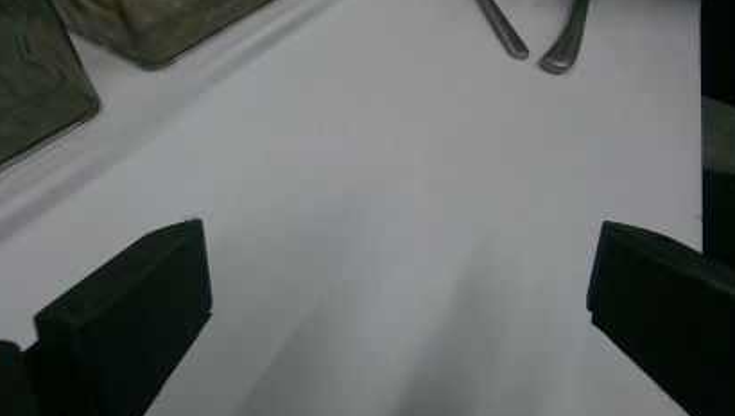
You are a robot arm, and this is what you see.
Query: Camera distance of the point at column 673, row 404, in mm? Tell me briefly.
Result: The point at column 673, row 404 sits 129 mm from the camera.
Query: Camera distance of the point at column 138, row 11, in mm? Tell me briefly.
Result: The point at column 138, row 11 sits 179 mm from the camera.
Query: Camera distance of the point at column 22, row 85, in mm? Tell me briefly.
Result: The point at column 22, row 85 sits 146 mm from the camera.
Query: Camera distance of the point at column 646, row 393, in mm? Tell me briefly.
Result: The point at column 646, row 393 sits 131 mm from the camera.
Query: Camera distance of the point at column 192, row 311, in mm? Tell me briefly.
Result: The point at column 192, row 311 sits 77 mm from the camera.
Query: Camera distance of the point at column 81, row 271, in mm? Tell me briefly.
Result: The point at column 81, row 271 sits 134 mm from the camera.
